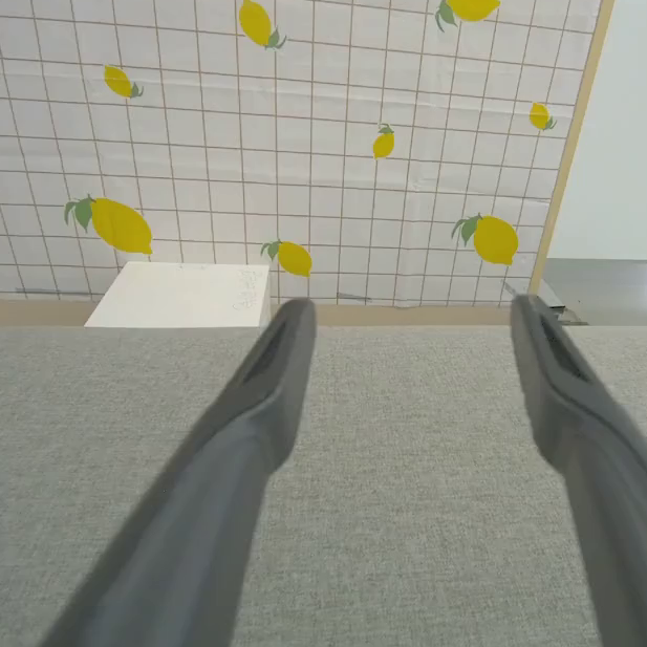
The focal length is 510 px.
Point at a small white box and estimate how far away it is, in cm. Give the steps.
Location: (164, 294)
Endpoints: (105, 294), (267, 297)
Size in the image = √((267 - 105)² + (297 - 294)²) = 162 px
True size ≈ 23.2 cm
Depth = focal length × true size / size in the image = 510 × 23.2 / 162 = 73.0 cm
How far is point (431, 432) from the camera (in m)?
0.264
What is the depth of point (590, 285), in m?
1.219
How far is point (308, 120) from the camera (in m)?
0.737
